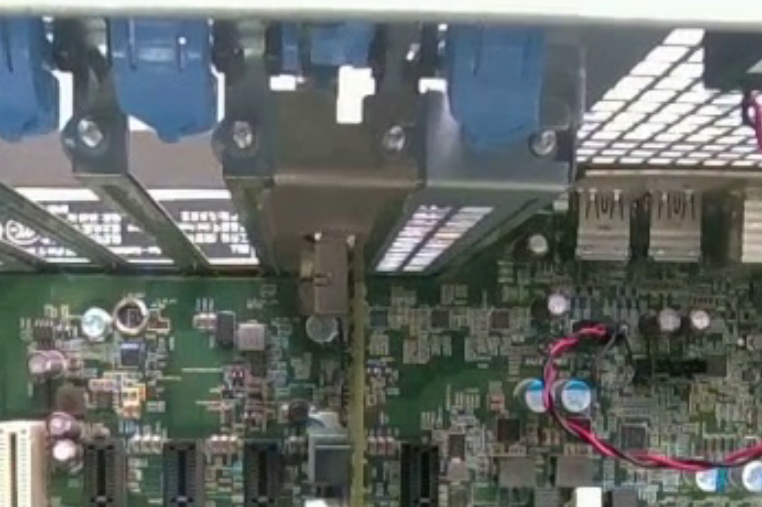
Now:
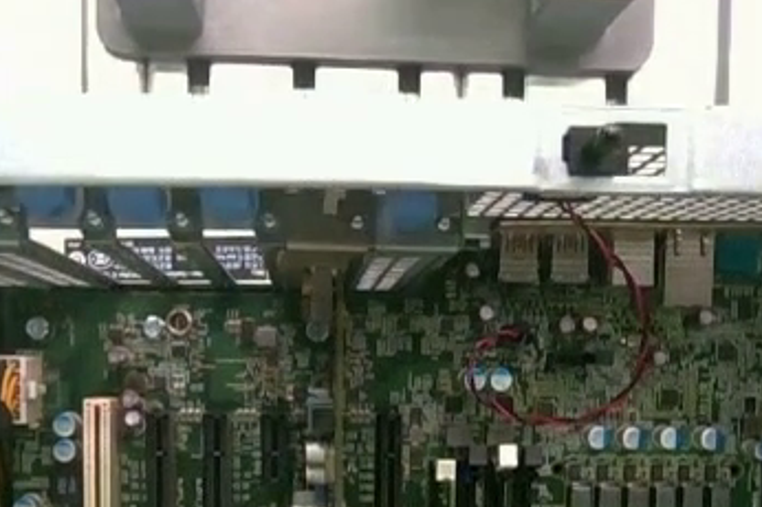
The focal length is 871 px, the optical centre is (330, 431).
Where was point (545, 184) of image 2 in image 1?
out of view
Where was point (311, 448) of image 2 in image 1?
[314, 503]
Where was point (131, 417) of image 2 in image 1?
[62, 448]
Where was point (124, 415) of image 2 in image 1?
[52, 445]
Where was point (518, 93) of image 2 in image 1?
hidden
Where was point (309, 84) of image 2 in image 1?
out of view
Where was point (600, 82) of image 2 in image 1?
out of view
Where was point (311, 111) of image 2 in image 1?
out of view
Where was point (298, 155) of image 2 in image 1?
out of view
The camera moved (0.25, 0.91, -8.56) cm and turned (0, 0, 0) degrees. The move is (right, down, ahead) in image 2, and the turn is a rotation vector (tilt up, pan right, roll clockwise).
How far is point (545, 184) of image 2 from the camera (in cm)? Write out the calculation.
Match in image 1: out of view, so can't triangulate
Depth by eye ≈ 16.3 cm
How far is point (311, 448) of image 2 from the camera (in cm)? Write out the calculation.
Match in image 1: (314, 503)
Lens distortion: small
With the camera's turn undone = (314, 503) rotated by (0, 0, 0) degrees = (314, 503)
Parallax in y = 503 - 448 = 55 px
Pixels from centre = 503 - 431 = 72 px
Depth = (focal length × move down - pixels from centre × move ahead) / parallax = (871 × 0.91 - 72 × (-8.56)) / 55 = (792.61 - (-616.32)) / 55 = 1408.93 / 55 = 25.6 cm
